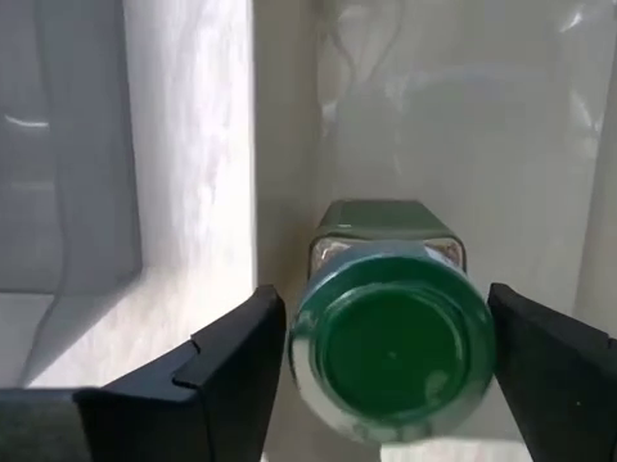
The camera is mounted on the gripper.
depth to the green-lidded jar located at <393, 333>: 81 mm.
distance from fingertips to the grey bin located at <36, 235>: 185 mm.
